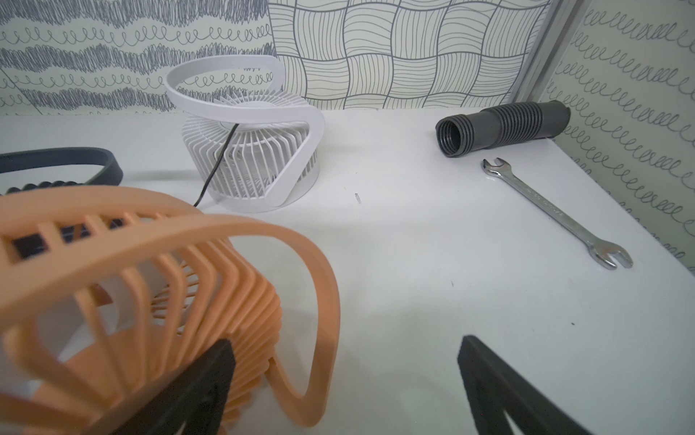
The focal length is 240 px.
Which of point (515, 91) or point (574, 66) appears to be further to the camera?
point (515, 91)

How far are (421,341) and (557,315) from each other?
4.29 inches

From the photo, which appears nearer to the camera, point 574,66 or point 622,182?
point 622,182

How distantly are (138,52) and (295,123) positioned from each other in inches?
12.91

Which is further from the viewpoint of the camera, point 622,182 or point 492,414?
point 622,182

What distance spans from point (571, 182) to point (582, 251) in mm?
102

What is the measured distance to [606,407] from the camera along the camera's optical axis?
14.9 cm

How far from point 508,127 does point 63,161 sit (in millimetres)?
444

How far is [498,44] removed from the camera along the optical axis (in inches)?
14.65

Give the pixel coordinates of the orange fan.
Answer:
[149,293]

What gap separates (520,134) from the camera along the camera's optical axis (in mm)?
313

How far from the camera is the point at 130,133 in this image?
34.6 centimetres

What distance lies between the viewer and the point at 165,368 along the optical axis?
0.078 m

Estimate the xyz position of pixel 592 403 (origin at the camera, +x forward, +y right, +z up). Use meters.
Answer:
(0.150, 0.153, -0.110)

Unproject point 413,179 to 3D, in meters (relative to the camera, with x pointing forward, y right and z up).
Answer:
(0.289, 0.082, 0.037)

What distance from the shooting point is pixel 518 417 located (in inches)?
2.52

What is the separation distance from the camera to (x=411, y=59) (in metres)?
0.380

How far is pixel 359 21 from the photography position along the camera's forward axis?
34.3 centimetres
